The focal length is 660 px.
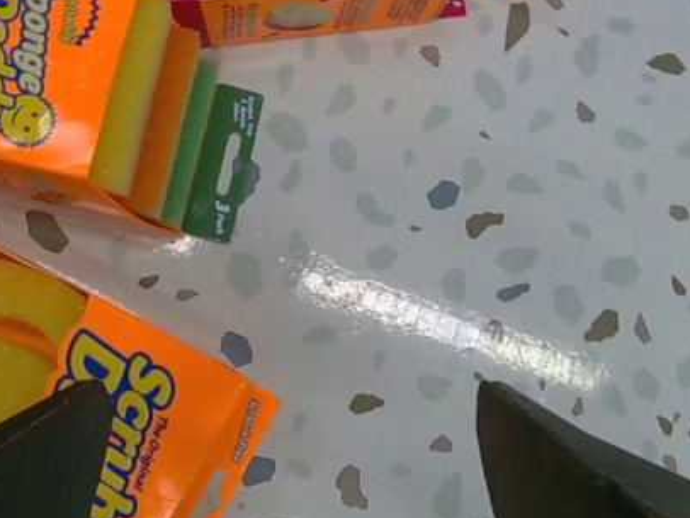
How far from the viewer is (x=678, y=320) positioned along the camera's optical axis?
1.024ft

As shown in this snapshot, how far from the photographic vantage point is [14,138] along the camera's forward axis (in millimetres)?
207

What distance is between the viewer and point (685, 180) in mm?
322

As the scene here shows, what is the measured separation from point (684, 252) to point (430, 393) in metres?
0.14

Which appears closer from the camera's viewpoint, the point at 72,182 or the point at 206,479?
the point at 72,182

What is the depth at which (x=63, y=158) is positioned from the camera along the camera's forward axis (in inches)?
8.24

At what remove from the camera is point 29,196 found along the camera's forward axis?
254 millimetres

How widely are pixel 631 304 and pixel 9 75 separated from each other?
0.27 m

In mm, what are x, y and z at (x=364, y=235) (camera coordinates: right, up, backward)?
(8, 10, -292)

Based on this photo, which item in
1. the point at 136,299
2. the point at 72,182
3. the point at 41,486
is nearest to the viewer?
the point at 41,486

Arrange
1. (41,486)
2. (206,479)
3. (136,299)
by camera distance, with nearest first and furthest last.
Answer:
(41,486) < (206,479) < (136,299)

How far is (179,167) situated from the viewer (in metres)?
0.26

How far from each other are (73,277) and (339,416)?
0.409ft

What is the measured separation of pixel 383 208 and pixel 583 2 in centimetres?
14.4

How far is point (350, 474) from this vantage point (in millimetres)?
277

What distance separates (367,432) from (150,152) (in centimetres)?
14.4

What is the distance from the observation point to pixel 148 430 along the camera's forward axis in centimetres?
22.6

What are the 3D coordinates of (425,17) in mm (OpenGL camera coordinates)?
(36, 108, -303)

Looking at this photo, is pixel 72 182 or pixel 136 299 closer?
pixel 72 182

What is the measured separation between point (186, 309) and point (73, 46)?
0.11 meters

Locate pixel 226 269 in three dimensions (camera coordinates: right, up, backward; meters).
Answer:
(-0.050, -0.005, -0.280)

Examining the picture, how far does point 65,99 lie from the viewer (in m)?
0.21

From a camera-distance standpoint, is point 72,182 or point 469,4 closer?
point 72,182
